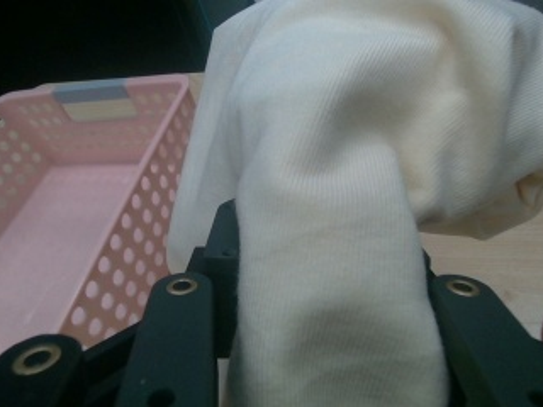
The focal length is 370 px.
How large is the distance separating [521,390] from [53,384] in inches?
2.58

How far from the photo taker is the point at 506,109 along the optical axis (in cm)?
8.1

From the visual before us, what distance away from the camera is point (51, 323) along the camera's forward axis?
0.904 feet

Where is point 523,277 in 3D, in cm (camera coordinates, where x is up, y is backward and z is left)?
(-4.3, -21.5, -14.8)

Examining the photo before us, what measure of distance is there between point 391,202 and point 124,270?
0.639ft

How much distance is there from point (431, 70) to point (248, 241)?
5.6cm

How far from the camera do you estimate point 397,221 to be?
66 millimetres

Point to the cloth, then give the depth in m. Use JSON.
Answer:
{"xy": [352, 189], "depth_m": 0.069}

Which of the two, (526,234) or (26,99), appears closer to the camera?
(526,234)

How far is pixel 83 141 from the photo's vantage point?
0.363m

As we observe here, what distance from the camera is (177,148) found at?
0.892 ft

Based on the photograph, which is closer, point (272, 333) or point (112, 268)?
point (272, 333)

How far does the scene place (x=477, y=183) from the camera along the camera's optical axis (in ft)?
0.266

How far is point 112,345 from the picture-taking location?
6.7 cm

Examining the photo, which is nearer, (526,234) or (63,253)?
(526,234)

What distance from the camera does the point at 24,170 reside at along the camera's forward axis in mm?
365

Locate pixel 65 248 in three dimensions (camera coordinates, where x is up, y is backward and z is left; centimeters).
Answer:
(-3.9, -31.9, 17.9)
